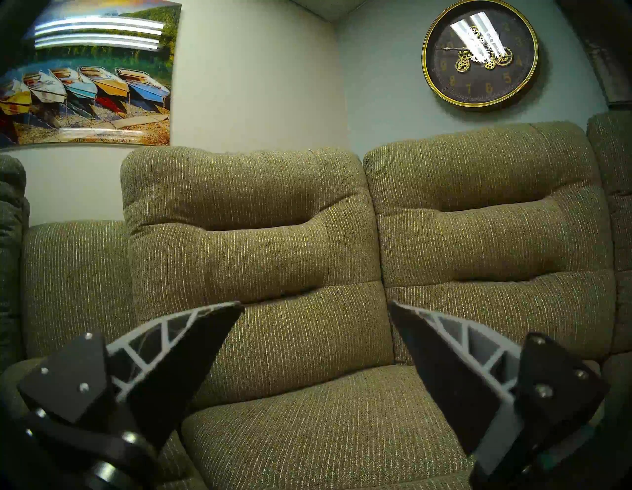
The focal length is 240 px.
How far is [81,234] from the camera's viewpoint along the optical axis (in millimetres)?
528

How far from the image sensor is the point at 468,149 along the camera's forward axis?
24.71 inches

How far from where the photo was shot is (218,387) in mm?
471

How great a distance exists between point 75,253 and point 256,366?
52.3 centimetres

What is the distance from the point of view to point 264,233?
632mm

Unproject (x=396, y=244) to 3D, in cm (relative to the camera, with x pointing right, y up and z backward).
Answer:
(23.2, -1.2, -65.3)

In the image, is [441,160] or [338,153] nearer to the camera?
[441,160]

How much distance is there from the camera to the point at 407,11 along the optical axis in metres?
1.183

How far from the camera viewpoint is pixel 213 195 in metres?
0.601

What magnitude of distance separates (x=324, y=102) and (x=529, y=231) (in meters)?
1.399

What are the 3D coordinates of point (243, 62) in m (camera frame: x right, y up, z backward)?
(-0.365, 0.943, -1.159)

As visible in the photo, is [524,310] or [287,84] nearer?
[524,310]

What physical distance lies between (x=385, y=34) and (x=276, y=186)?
4.773 ft

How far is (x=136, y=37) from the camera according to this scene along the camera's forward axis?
0.805 metres

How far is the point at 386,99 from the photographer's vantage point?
139.8cm

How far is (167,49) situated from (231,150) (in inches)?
21.99

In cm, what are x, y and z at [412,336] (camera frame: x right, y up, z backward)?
(4.1, -3.9, -9.4)

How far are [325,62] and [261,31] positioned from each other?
49.0 cm

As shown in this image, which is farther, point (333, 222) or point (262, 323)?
point (333, 222)

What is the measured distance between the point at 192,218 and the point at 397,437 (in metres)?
0.615

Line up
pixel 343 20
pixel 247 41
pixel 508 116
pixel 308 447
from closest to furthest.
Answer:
pixel 308 447
pixel 508 116
pixel 247 41
pixel 343 20

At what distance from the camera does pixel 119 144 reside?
0.811 metres

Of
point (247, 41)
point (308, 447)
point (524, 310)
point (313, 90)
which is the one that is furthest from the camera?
point (313, 90)
